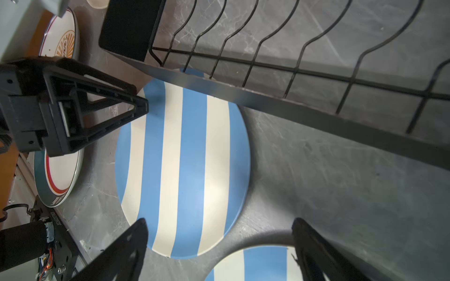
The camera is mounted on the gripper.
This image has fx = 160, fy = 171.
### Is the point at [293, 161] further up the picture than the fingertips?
Yes.

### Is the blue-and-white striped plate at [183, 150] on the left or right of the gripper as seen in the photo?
I'd say left.

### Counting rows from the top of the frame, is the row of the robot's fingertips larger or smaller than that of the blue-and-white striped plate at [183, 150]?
The row number is larger for the robot's fingertips.

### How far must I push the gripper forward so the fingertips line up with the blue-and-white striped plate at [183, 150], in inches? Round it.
Looks like 4 inches.

